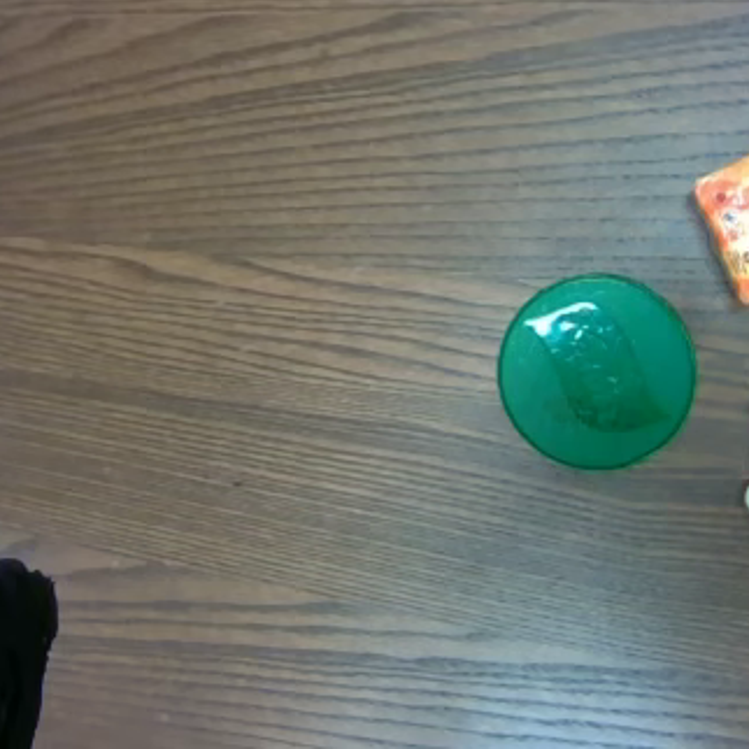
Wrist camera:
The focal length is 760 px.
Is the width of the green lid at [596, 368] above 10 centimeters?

no

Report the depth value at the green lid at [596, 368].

around 248 millimeters

